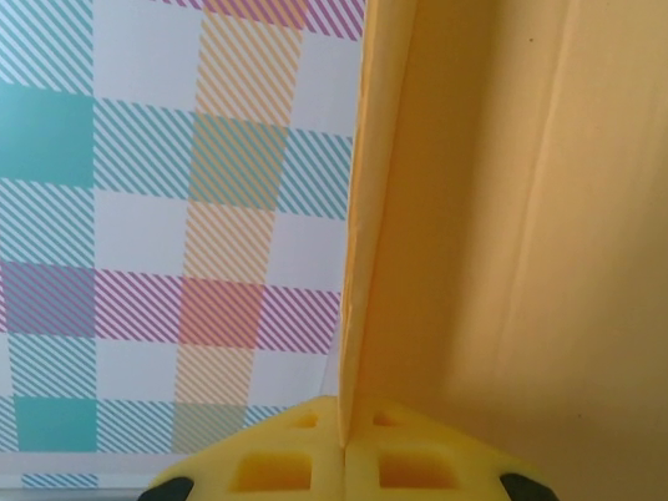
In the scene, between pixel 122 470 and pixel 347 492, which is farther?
pixel 122 470

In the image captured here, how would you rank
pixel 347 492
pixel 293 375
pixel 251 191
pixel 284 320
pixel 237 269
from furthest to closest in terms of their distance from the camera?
pixel 293 375 → pixel 284 320 → pixel 237 269 → pixel 251 191 → pixel 347 492

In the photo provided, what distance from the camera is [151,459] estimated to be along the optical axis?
631 mm

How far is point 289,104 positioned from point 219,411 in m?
0.383

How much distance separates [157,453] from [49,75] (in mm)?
460

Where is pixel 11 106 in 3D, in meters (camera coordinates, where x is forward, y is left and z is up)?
(0.425, 0.282, 0.126)

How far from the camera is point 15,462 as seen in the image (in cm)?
60.7

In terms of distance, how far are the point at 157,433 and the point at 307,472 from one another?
61.4 cm

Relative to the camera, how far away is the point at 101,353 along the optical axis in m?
0.550

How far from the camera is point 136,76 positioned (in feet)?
1.401

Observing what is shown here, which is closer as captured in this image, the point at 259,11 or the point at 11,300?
the point at 259,11

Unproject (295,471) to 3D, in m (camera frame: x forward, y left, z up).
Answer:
(0.073, 0.006, -0.033)

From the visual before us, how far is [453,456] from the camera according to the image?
0.228 feet

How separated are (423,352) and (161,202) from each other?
431 millimetres

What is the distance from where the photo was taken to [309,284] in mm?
543

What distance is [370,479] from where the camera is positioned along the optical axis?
64mm

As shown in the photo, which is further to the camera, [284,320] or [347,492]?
[284,320]

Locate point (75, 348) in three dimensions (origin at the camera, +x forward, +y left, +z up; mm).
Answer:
(544, 286, -108)

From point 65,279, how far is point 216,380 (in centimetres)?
20.2

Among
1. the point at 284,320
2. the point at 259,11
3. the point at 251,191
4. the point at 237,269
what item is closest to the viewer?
the point at 259,11

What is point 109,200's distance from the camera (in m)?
0.474

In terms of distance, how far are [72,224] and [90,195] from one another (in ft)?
0.123

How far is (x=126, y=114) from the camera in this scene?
440mm
